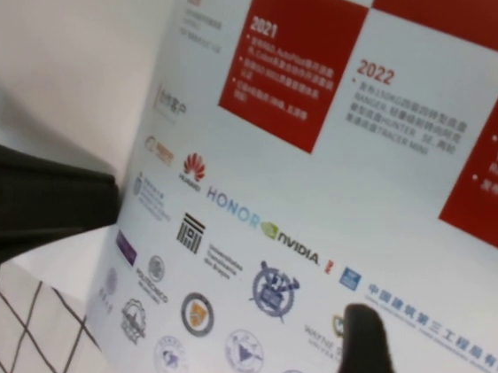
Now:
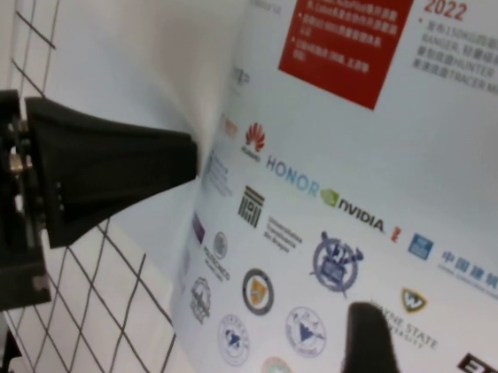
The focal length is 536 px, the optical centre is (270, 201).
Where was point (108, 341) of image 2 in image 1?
[8, 339]
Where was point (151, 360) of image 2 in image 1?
[54, 355]
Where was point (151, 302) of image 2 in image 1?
[55, 298]
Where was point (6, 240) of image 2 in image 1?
moved
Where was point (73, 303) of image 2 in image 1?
out of view
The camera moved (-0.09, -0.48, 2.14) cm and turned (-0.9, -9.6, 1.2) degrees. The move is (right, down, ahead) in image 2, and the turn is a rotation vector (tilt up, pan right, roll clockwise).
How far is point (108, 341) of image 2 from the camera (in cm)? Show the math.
Same point in image 1: (8, 339)
Lens distortion: small
Without the rotation = (8, 339) rotated by (0.9, 9.6, -1.2) degrees = (115, 326)
Parallax in y = 326 − 341 = -15 px
Pixels from centre = 326 − 201 = 125 px
Depth = (focal length × move down − pixels from centre × move ahead) ÷ parallax = (536 × (-0.48) − 125 × 2.14) ÷ (-15) = (-257.28 − 267.5) ÷ (-15) = -524.78 ÷ (-15) = 35.0 cm
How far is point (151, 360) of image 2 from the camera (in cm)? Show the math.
Same point in image 1: (54, 355)
Lens distortion: small
Without the rotation = (54, 355) rotated by (0.9, 9.6, -1.2) degrees = (156, 342)
Parallax in y = 342 − 360 = -18 px
Pixels from centre = 342 − 201 = 141 px
Depth = (focal length × move down − pixels from centre × move ahead) ÷ parallax = (536 × (-0.48) − 141 × 2.14) ÷ (-18) = (-257.28 − 301.74) ÷ (-18) = -559.02 ÷ (-18) = 31.1 cm
